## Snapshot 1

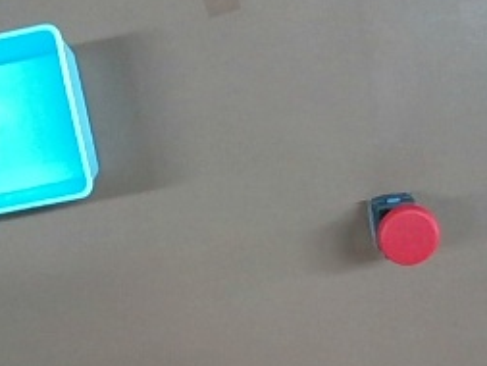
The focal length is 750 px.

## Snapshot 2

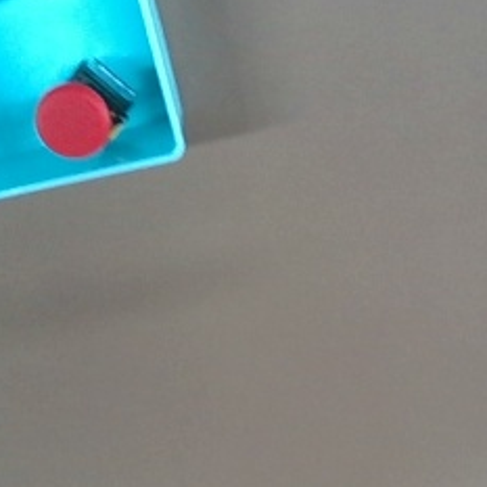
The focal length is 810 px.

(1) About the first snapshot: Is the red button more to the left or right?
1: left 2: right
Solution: 2
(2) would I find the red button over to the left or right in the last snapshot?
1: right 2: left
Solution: 2
